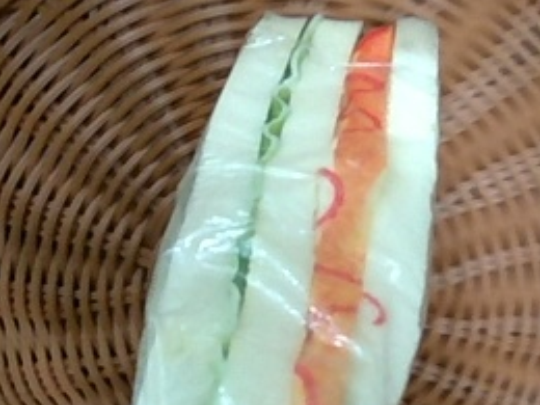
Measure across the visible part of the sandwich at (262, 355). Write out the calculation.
Actual span ≈ 4.7 cm
Edge pixels: (143, 337), (408, 379)
Span in the image = √((408 - 143)² + (379 - 337)²) = 268 px
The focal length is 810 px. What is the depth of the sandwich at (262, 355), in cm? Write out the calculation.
Depth = focal length × actual span / span in the image = 810 × 4.7 / 268 = 14.2 cm
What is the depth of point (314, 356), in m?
0.138
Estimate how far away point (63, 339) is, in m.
0.239
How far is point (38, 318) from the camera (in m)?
0.237
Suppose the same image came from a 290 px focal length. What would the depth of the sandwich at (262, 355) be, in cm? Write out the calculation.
Depth = focal length × actual span / span in the image = 290 × 4.7 / 268 = 5.1 cm
